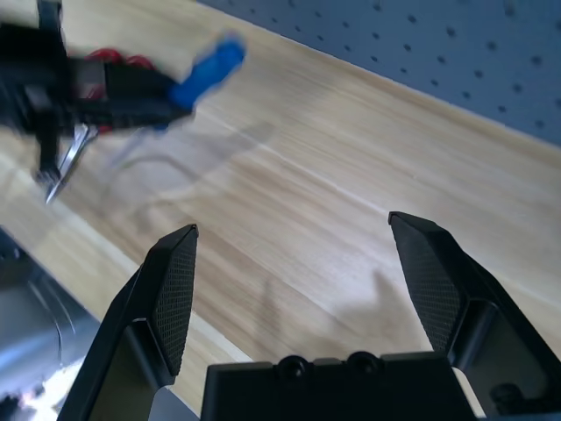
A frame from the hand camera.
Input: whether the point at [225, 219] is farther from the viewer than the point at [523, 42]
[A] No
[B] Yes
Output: B
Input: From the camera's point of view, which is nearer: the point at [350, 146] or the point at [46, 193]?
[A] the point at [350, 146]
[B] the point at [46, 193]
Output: A
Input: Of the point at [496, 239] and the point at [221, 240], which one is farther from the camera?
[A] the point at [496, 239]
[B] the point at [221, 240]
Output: B
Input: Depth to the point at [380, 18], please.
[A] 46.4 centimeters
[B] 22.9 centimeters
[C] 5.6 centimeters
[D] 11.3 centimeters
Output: B
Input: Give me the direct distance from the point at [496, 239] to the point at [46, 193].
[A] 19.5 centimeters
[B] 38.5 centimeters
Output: B
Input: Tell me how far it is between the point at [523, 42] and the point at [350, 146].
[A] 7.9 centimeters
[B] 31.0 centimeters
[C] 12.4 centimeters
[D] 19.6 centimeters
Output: C
